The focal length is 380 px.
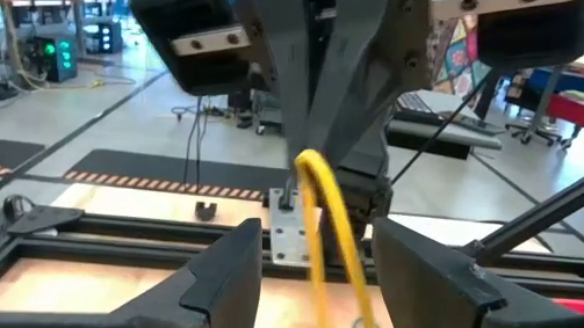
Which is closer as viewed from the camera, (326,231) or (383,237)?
(383,237)

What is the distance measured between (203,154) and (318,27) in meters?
2.820

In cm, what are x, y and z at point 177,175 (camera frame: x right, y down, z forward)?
(-76.9, 7.8, 249.9)

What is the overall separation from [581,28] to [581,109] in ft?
14.692

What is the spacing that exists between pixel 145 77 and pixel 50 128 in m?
1.861

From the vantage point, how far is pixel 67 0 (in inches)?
175.58

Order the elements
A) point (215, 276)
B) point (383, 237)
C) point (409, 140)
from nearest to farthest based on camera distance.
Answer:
point (215, 276)
point (383, 237)
point (409, 140)

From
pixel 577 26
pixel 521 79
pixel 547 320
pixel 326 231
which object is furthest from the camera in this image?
pixel 521 79

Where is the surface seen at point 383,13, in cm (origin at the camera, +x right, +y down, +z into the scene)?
(3.1, -5.1, 12.8)

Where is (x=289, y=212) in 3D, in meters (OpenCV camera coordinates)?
(-0.004, 0.069, 0.533)

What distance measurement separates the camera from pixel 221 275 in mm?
69

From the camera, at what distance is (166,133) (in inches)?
125.12

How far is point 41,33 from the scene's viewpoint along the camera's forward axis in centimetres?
407.7

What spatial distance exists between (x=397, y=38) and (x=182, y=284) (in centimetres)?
12.1

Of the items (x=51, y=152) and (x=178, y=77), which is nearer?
(x=178, y=77)

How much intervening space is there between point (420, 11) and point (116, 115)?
3727 millimetres

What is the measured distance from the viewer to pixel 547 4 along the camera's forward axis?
150 mm

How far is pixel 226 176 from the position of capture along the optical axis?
256.9 cm

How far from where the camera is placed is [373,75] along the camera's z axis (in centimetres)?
14.6

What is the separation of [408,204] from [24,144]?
2715 millimetres

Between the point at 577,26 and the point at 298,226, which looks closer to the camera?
the point at 577,26

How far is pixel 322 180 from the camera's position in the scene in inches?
4.42

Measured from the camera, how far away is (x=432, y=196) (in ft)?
8.834
